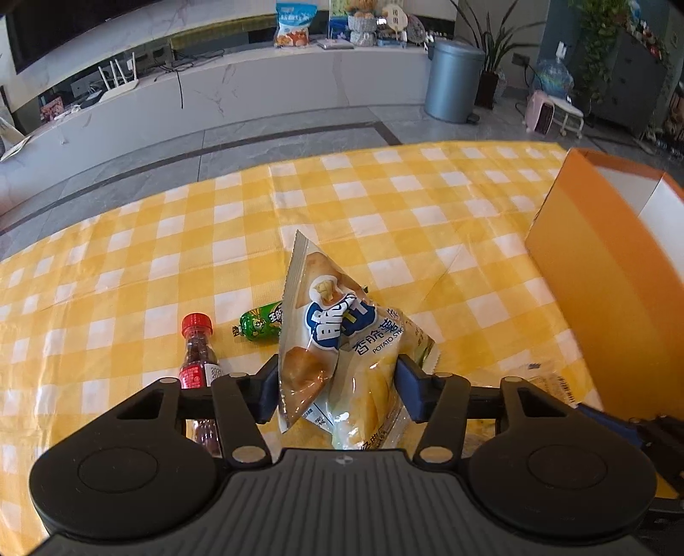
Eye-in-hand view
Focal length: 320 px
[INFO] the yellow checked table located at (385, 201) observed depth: 0.319 m.
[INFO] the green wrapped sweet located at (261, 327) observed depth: 0.208 m.
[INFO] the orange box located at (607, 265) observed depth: 0.185 m.
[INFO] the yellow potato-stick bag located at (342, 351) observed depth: 0.132 m.
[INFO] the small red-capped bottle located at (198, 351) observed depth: 0.199 m.
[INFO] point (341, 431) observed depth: 0.124 m.
